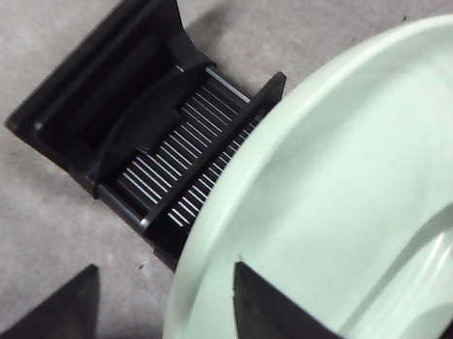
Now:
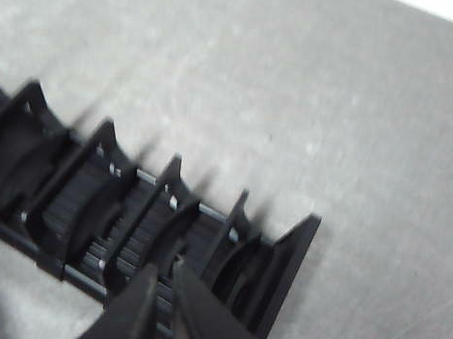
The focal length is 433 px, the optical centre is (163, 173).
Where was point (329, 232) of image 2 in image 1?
out of view
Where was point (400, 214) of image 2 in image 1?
out of view
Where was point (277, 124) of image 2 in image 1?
out of view
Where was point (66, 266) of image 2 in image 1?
out of view
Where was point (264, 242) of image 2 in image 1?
out of view
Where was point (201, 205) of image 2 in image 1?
out of view
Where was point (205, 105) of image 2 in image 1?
out of view
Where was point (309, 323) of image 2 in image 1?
out of view
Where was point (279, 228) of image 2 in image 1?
out of view
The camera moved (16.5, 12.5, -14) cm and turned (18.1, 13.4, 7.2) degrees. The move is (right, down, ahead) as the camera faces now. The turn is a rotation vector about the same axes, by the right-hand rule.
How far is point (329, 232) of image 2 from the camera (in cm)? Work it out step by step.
Match in image 1: out of view, so can't triangulate
Estimated depth: about 37.9 cm
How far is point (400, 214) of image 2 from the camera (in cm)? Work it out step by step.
Match in image 1: out of view, so can't triangulate
Estimated depth: about 39.2 cm
